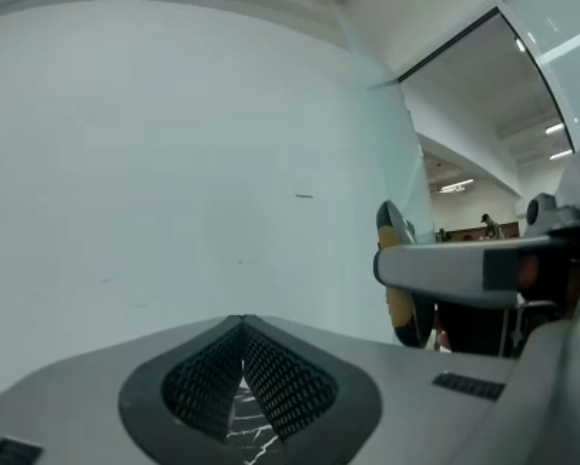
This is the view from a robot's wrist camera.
(1) Roughly how far is point (x=168, y=291) from point (x=435, y=176) in the actual scene? Tell me briefly.
Solution: The distance is about 5717mm.
(2) what depth is point (x=109, y=237) at
Tell me briefly.
Solution: Roughly 559mm.
(3) What's the camera depth reading for point (x=84, y=92)? Tell me briefly.
Solution: Close to 492mm.
(4) Quick one: depth of point (x=252, y=34)? Tell me briefly.
Solution: It's about 895mm away.
(5) For the log: distance between point (x=109, y=237) and point (x=84, y=92)? Tell me briefly.
Solution: Approximately 613mm.
(6) Depth reading at point (x=225, y=197)? Tell me briefly.
Solution: Point (x=225, y=197) sits about 776mm away.
(7) From the camera, how far is point (x=435, y=176)? Tell me briefly.
Solution: 4645mm.
